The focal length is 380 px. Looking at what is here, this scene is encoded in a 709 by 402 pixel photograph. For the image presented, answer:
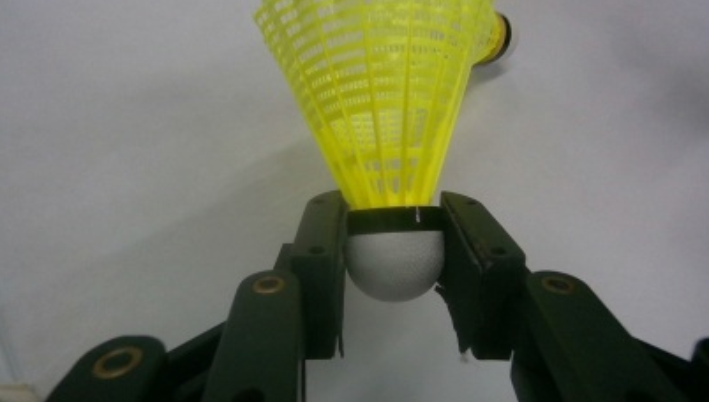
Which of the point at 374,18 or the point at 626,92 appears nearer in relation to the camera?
the point at 374,18

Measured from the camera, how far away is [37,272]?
4.60 inches

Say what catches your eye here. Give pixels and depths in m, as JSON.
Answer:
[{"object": "yellow shuttlecock", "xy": [387, 104], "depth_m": 0.080}]

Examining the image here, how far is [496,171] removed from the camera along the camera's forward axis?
0.187 meters

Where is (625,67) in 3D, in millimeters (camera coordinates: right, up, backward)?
(188, 93, -264)

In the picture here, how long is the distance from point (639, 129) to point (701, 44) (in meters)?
0.150

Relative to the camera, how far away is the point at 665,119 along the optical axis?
0.820 ft

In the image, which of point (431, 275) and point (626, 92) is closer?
point (431, 275)

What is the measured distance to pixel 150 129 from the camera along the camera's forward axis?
147 mm

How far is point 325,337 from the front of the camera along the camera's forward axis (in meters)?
0.076

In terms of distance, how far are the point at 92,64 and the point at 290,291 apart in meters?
0.145

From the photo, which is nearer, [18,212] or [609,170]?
[18,212]

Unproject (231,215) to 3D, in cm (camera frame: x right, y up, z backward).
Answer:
(-4.5, -0.6, -14.1)

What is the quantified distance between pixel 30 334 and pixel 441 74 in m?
0.133

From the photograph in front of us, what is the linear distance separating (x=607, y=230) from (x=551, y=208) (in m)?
0.034

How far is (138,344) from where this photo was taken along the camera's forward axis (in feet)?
0.194

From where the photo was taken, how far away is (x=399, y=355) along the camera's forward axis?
13.7 centimetres

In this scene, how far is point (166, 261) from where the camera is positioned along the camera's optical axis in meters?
0.128
